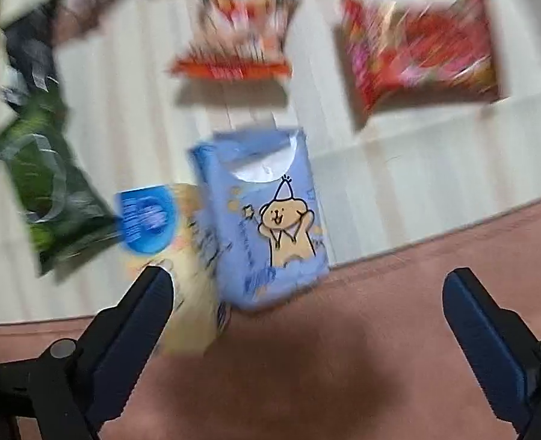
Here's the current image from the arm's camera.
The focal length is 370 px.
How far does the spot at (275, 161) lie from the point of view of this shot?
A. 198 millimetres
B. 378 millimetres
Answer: A.
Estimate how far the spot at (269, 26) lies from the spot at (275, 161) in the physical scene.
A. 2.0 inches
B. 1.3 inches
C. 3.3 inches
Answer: C.
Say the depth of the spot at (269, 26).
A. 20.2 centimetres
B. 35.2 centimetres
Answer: A.
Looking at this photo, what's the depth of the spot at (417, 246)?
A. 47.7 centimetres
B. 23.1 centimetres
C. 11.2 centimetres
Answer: B.
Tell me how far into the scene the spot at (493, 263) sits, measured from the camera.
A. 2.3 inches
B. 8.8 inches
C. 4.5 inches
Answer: B.
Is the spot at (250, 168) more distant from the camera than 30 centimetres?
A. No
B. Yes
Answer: A.
